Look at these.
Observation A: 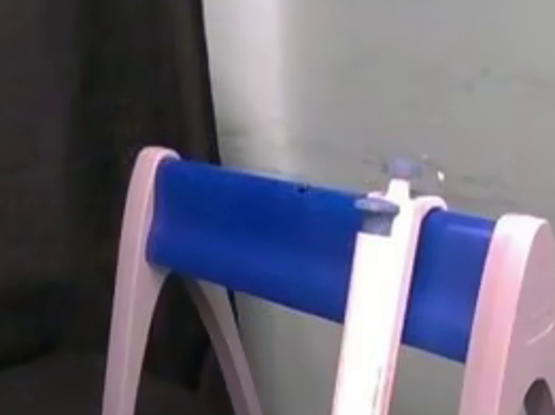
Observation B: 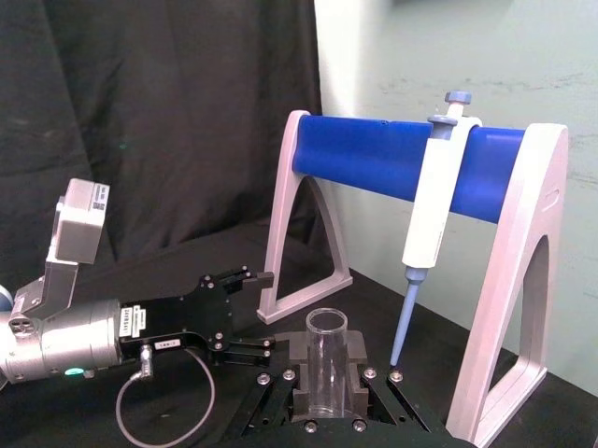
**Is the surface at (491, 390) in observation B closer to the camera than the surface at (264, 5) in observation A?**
yes

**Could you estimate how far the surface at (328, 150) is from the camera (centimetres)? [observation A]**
roughly 103.1 cm

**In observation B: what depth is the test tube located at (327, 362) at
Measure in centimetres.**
roughly 14.1 cm

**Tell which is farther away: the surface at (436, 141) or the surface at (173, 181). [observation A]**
the surface at (436, 141)

